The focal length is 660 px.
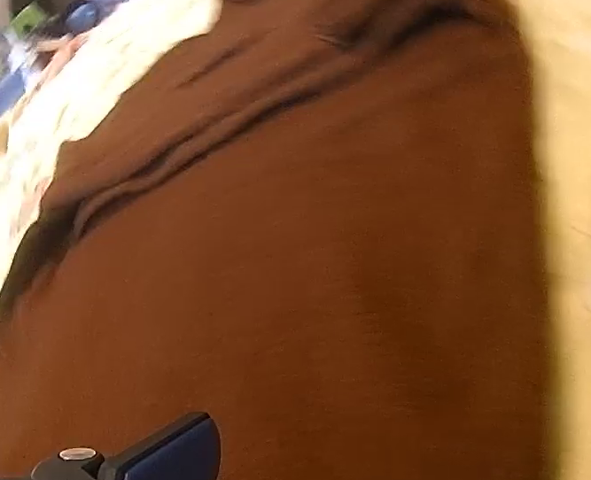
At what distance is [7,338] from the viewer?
0.51 meters

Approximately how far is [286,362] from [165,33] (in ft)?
1.90

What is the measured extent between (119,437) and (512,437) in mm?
210

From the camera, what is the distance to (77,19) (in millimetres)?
1329

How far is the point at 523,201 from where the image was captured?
236 mm

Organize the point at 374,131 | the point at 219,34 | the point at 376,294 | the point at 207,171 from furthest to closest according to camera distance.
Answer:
the point at 219,34 → the point at 207,171 → the point at 374,131 → the point at 376,294

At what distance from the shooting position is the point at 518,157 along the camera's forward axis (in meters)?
0.25

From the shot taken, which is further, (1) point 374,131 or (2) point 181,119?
(2) point 181,119

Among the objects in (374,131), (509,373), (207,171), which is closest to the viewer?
(509,373)

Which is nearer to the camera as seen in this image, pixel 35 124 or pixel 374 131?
pixel 374 131

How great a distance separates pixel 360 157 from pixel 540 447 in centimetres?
18.0

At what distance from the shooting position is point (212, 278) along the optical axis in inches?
13.42

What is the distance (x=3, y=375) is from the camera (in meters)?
0.47

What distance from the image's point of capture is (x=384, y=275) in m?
0.26

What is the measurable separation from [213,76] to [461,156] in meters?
0.28

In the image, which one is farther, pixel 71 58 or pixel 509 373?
pixel 71 58

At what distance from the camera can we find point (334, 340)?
0.841ft

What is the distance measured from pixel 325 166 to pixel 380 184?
0.05 meters

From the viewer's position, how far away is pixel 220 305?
1.056 ft

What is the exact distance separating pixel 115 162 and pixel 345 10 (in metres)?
0.21

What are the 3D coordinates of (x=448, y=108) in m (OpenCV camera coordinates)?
(0.070, -0.062, 0.296)

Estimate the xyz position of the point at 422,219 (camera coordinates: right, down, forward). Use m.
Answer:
(0.051, -0.009, 0.265)

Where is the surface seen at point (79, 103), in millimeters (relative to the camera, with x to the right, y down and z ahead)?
(-288, -177, 819)
